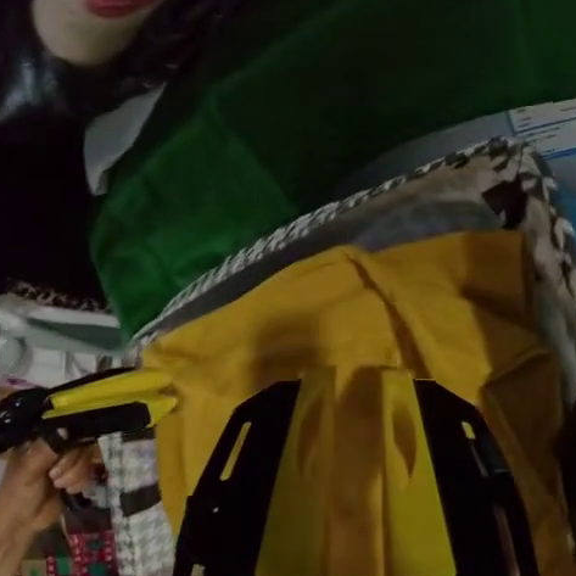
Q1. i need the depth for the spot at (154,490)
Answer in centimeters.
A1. It's about 41.4cm away.

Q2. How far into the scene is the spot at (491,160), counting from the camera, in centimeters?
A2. Depth: 17.9cm.

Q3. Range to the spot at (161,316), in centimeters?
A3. 41.7cm from the camera.

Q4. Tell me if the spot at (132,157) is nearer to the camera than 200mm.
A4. no

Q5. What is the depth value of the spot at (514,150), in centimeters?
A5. Looks like 16.4cm.

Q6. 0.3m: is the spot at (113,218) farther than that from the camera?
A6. yes

